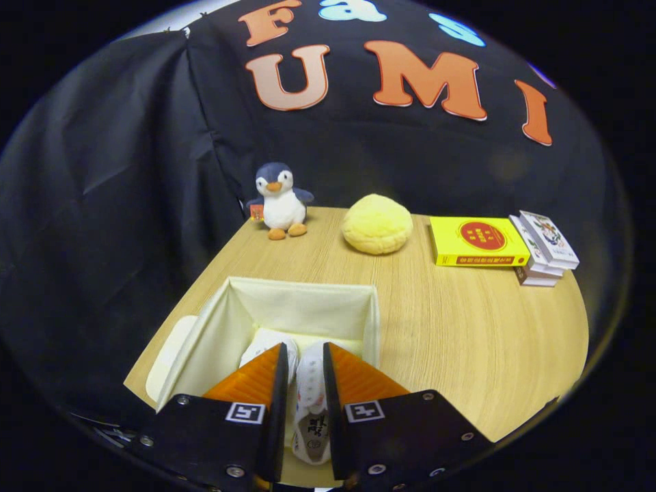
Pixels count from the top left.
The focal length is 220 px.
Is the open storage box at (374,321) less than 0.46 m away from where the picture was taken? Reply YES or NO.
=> YES
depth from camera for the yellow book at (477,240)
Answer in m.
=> 0.461 m
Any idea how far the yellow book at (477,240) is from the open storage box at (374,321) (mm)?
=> 419 mm
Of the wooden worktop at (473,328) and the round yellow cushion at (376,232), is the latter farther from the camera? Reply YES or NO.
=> YES
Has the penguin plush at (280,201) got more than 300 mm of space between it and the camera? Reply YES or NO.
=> YES
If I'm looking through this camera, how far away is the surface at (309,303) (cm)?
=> 26.3 cm
